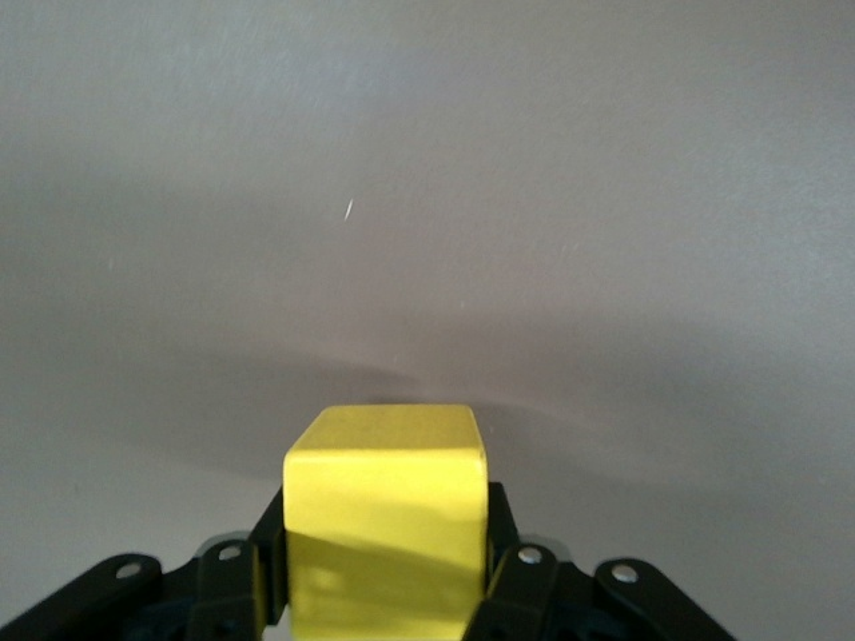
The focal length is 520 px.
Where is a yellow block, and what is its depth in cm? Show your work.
Location: (385, 514)
Edges: (283, 522), (486, 522)
Size in pixels = 486 - 283 = 203 px
Physical size ≈ 4.9 cm
Depth = focal length × physical size / size in pixels = 520 × 4.9 / 203 = 12.6 cm
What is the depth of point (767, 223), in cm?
18.3
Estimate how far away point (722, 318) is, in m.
0.19
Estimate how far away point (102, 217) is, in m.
0.20
